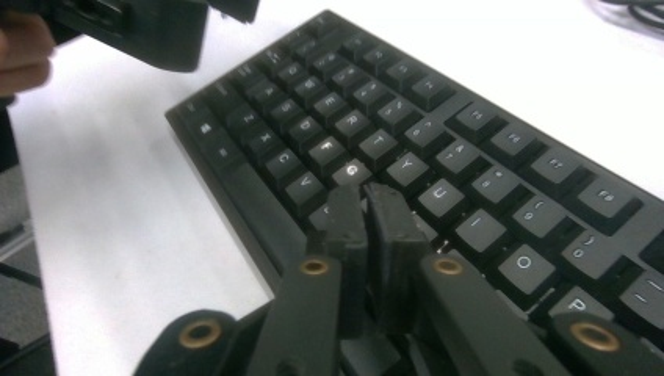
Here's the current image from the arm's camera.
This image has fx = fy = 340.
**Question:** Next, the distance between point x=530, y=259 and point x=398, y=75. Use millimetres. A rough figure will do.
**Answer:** 106 mm.

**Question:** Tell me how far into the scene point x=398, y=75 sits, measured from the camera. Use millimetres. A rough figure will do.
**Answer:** 173 mm.

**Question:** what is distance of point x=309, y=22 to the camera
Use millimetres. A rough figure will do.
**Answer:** 222 mm.

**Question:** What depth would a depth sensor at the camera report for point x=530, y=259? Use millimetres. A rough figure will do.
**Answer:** 113 mm.

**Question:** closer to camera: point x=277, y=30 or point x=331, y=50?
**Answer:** Point x=331, y=50.

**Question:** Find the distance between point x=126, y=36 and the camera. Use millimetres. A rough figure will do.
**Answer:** 96 mm.

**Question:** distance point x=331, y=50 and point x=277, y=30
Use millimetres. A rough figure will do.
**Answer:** 83 mm.

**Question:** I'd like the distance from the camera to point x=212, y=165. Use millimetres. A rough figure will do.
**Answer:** 172 mm.

